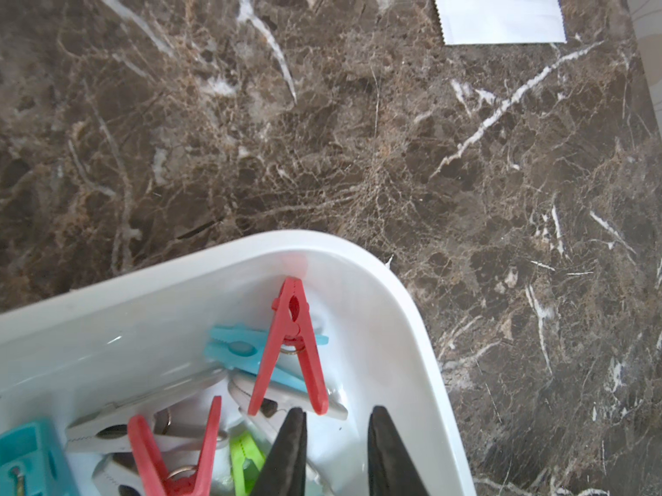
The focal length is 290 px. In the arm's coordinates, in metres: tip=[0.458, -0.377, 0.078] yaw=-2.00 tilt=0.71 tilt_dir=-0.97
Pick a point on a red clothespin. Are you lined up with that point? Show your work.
Red clothespin: at (293, 332)
Spot straight below the gripper: (306, 395)
Gap right in the picture ≈ -0.006 m
Gap up in the picture ≈ 0.025 m
Picture right, in the arm's axes = (cos(yaw), sin(yaw)) = (cos(-2.00), sin(-2.00)) = (-0.416, -0.909)
Picture up, in the arm's axes = (-sin(yaw), cos(yaw)) = (0.909, -0.416)
Move = gap right × picture right + gap up × picture up = -0.006 × (-0.416, -0.909) + 0.025 × (0.909, -0.416) = (0.025, -0.005) m
Target = tip + move = (0.458, -0.377) + (0.025, -0.005) = (0.483, -0.382) m
Length of the move = √(0.025² + (-0.005)²) = 0.025 m
Lined up (within 0.02 m)? 0.025 ≥ 0.02, so no
